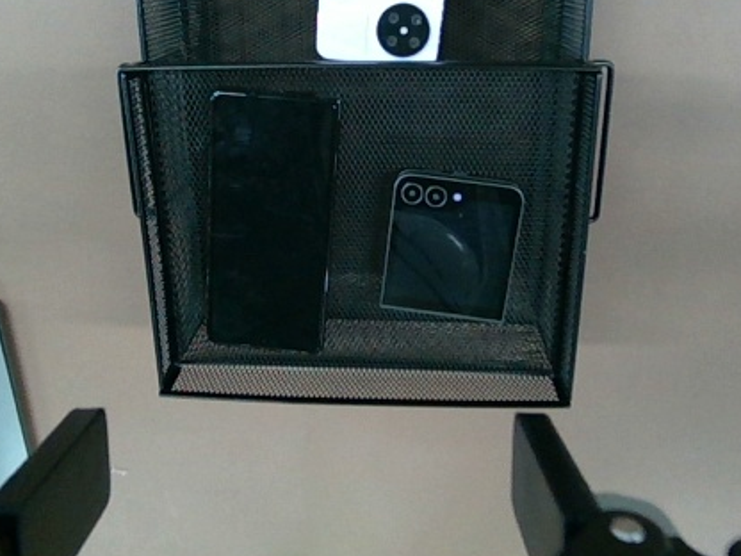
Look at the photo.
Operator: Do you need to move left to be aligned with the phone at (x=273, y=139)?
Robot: yes
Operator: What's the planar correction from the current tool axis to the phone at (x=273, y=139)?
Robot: left: 3.5 cm; up: 5.6 cm
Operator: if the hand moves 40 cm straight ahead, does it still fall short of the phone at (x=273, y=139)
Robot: no
